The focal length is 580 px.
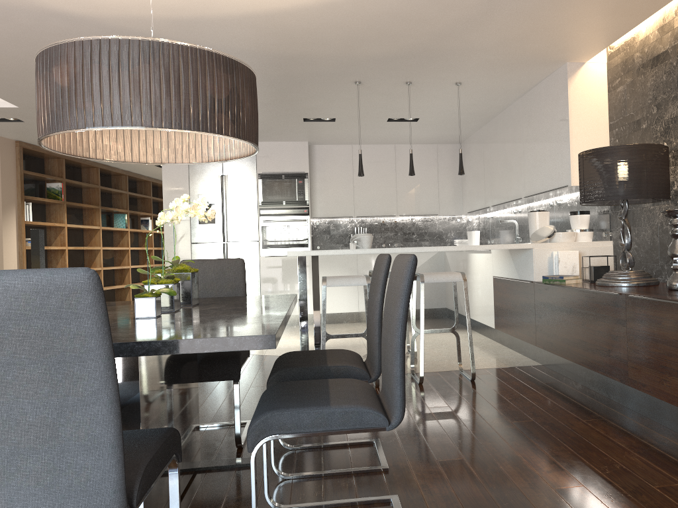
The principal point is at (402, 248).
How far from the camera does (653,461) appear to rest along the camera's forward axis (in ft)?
8.52

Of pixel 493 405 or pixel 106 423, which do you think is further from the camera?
pixel 493 405

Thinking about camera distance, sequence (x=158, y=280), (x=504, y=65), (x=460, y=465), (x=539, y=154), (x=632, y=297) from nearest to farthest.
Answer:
(x=158, y=280) < (x=460, y=465) < (x=632, y=297) < (x=504, y=65) < (x=539, y=154)

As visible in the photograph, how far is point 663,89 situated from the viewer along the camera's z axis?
13.5 feet

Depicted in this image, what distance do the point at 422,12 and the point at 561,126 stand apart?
6.00ft

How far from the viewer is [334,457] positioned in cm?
278

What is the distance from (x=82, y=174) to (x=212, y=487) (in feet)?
26.8

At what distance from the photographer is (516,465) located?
259 centimetres

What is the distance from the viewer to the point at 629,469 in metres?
2.52

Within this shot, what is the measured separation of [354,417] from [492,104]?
16.1 feet

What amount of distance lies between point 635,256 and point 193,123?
3620mm

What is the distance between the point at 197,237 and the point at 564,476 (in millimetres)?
6348

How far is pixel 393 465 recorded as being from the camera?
2.64m

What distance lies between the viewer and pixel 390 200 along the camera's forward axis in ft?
27.3

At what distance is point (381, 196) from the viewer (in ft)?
27.3

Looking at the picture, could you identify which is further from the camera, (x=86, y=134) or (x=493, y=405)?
(x=493, y=405)

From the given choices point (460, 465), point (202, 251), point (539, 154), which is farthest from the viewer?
point (202, 251)

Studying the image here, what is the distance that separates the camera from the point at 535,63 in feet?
16.0

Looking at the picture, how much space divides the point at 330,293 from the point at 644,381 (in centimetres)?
528

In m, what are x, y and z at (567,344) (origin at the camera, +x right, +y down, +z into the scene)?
(1.18, 0.69, 4.18)

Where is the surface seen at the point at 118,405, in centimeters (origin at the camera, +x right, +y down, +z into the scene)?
(-62, 34, 127)

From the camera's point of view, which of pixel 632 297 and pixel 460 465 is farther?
pixel 632 297

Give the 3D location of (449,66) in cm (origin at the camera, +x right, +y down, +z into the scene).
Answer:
(39, -152, 486)
